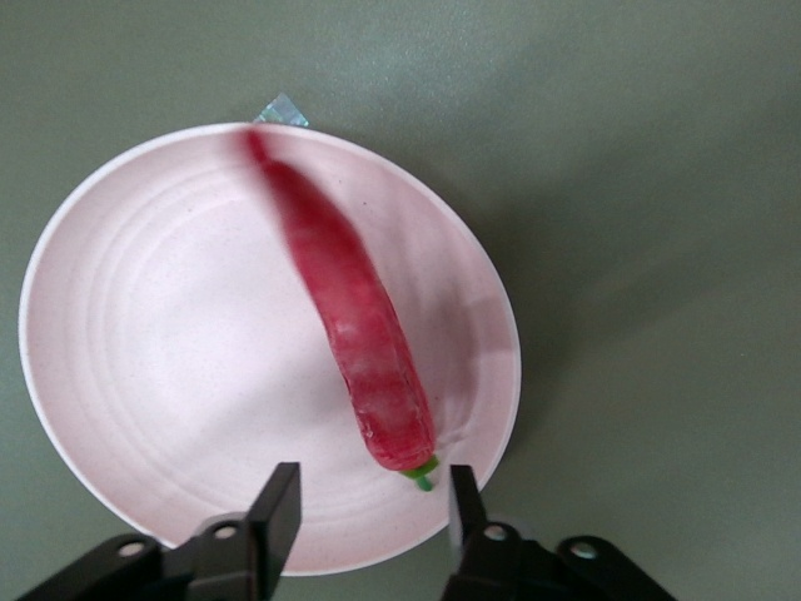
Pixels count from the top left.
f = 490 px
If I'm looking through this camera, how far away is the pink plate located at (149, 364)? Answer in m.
It's about 0.211 meters away.
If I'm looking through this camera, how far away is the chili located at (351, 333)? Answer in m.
It's about 0.179 meters away.
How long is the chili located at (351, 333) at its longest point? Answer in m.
Probably 0.153 meters.
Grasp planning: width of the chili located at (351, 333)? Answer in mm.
27 millimeters or so.
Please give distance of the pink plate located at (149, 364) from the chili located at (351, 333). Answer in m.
My estimate is 0.098 meters.
